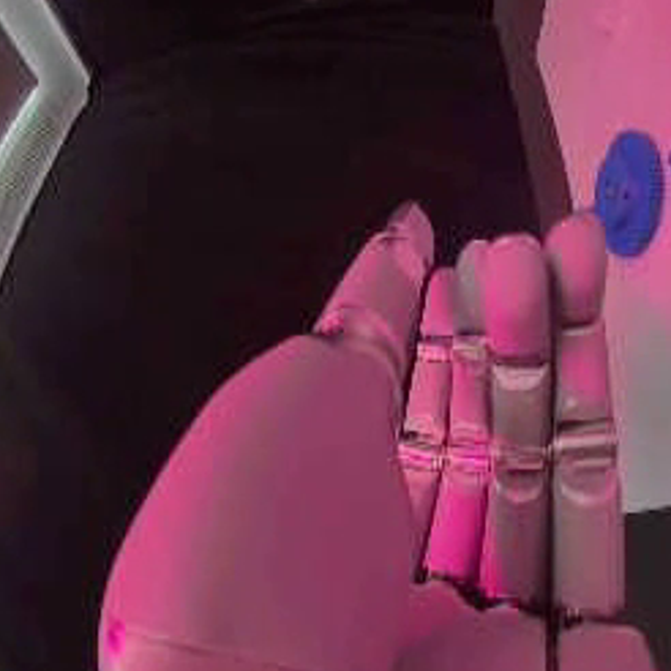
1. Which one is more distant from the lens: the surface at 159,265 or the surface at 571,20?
surface at 159,265
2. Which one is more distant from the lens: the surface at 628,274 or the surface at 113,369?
surface at 113,369
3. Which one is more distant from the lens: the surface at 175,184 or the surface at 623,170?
surface at 175,184
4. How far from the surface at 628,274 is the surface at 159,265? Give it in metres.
0.896
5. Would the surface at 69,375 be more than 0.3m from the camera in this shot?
Yes
